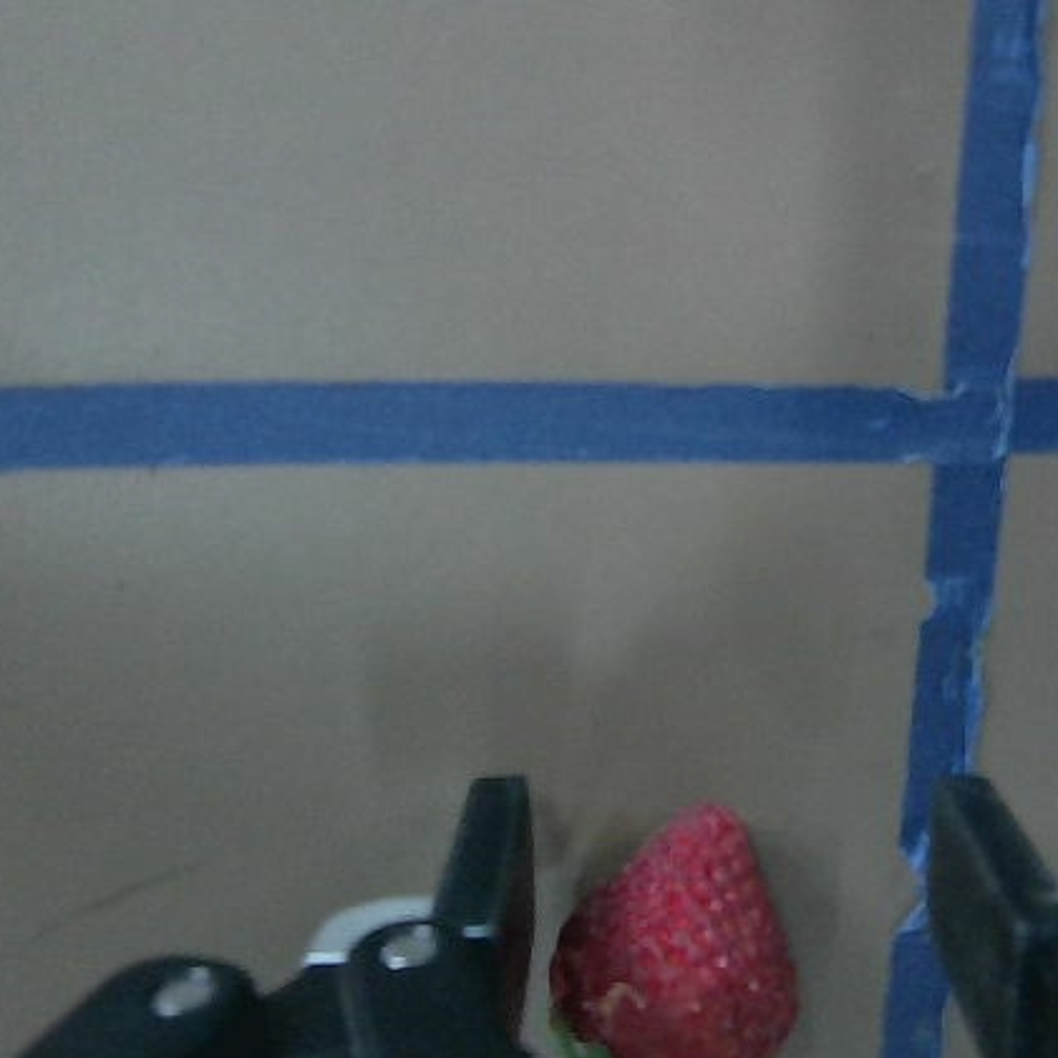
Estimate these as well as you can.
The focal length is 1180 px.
The width across the red strawberry at (x=668, y=968) works out to 2.8 cm.
